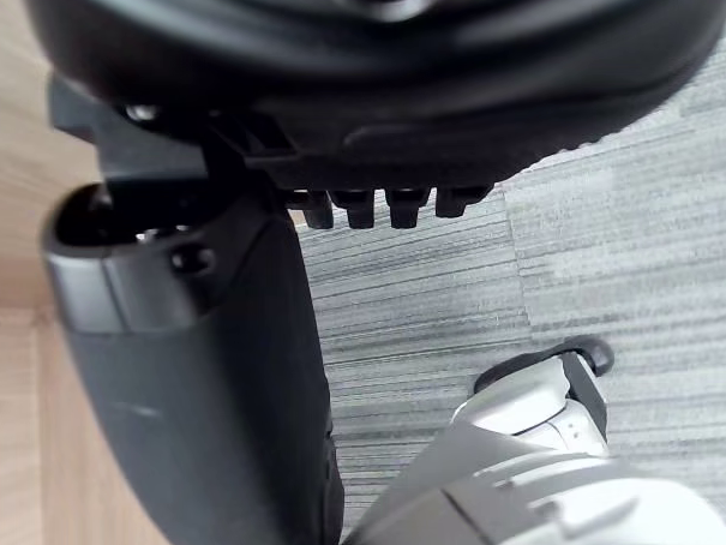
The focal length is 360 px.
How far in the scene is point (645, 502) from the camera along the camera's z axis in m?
0.116

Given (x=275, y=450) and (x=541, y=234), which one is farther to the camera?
(x=541, y=234)

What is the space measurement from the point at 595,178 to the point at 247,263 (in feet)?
1.925

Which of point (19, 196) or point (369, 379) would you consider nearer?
point (19, 196)

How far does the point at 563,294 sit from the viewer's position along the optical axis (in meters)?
0.509

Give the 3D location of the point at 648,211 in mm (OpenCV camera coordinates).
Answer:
(389, -83, 487)

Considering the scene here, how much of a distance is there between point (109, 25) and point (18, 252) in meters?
0.555

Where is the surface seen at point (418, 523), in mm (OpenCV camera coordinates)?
(17, 78, 112)

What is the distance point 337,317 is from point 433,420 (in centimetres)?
22.3

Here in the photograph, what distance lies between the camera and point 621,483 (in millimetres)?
121

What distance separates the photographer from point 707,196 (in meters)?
0.471

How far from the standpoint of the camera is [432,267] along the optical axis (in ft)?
1.880

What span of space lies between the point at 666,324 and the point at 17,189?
2.454 ft

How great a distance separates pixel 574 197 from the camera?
517 millimetres

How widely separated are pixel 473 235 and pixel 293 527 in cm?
53.2

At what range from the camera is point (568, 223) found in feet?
1.692

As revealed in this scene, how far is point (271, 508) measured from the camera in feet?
0.214

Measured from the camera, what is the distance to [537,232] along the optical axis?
52.8cm

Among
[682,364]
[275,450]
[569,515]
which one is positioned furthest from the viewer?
[682,364]

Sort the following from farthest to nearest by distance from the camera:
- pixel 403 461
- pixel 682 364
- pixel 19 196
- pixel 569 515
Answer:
pixel 403 461, pixel 682 364, pixel 19 196, pixel 569 515

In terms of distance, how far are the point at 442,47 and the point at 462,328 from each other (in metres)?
0.539

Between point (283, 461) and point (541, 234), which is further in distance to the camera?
point (541, 234)

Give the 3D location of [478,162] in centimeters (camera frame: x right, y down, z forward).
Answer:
(2.1, -2.0, 6.5)
